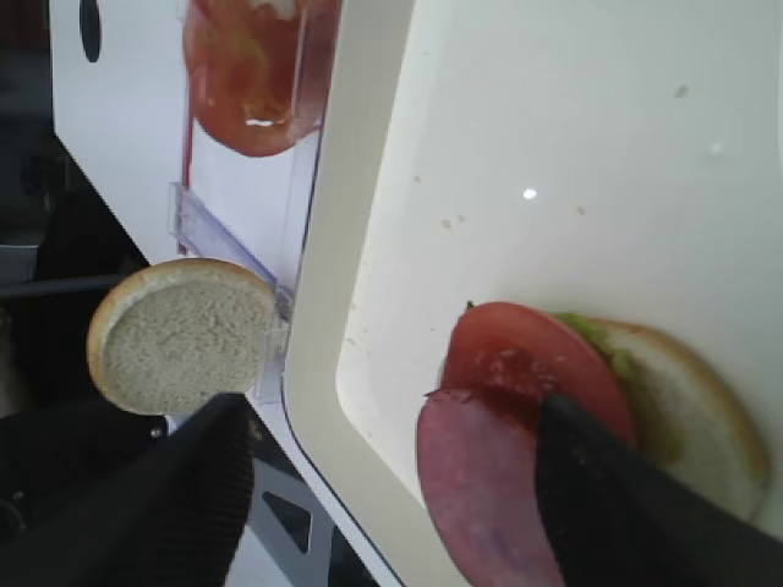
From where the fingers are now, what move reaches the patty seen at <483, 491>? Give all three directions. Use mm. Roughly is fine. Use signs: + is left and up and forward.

[-23, -34, 24]

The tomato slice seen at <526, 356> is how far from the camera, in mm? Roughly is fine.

153

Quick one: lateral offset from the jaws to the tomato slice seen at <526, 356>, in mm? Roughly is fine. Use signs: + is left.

-34

